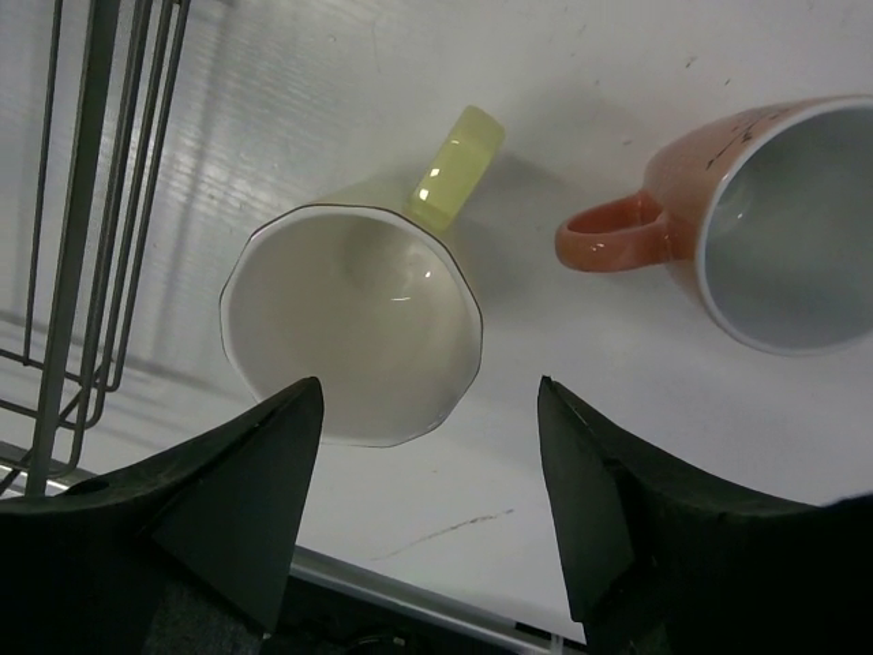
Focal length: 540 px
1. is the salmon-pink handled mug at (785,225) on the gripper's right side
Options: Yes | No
Yes
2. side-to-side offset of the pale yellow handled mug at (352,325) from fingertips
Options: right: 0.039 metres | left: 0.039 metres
left: 0.039 metres
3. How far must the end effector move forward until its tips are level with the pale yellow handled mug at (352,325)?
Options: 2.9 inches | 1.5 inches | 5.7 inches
2.9 inches
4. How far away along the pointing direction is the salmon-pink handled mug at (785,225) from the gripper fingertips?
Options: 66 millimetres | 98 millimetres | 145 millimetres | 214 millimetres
98 millimetres
